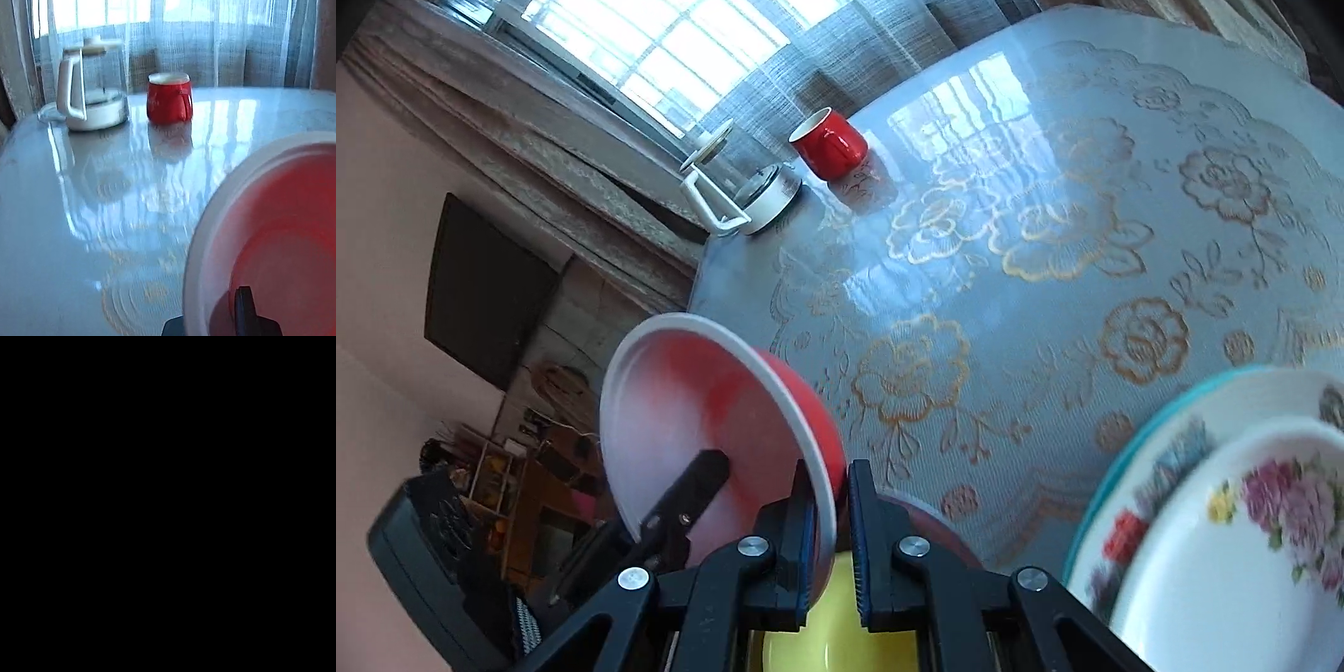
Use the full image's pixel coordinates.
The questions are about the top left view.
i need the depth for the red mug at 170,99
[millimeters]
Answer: 527
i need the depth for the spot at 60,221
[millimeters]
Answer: 327
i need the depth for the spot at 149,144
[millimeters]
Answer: 490
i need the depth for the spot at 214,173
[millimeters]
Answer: 401
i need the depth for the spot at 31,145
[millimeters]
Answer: 527
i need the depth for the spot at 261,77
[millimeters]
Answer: 1081
